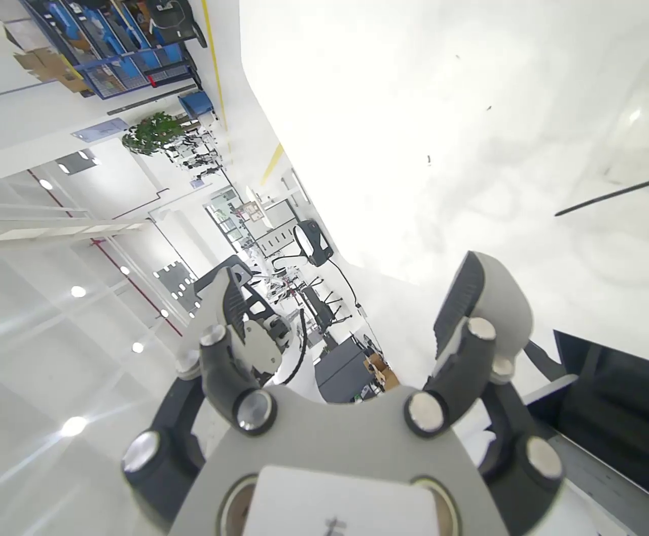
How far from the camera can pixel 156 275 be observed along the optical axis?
6157 millimetres

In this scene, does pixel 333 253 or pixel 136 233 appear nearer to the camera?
pixel 333 253

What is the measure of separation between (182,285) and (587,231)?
7.783m

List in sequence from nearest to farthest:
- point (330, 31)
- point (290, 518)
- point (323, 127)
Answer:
point (290, 518) < point (330, 31) < point (323, 127)

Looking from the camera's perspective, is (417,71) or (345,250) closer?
(417,71)

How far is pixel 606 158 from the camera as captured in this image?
5.55 inches

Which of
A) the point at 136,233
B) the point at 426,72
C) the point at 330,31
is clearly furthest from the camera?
the point at 136,233

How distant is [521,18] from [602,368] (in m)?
0.710

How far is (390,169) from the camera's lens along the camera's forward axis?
1.023ft

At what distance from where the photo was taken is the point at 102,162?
5.230 metres

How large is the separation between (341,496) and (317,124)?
1.496ft

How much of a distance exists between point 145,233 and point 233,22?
19.597ft

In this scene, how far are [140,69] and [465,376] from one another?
5532mm

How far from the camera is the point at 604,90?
0.127 m

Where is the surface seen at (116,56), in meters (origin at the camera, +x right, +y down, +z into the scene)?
(-3.324, -2.844, 3.298)

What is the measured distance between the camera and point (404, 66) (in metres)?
0.215

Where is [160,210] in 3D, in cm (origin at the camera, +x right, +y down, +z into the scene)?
(-473.9, -102.4, 584.4)

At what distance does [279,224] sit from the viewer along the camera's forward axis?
3500mm

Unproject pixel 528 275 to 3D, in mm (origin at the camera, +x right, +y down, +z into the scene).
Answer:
(185, 25, 227)

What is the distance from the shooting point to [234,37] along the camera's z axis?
2.134 m

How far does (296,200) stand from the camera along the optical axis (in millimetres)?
3312

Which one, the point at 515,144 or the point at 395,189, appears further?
the point at 395,189

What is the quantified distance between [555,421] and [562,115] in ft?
2.267
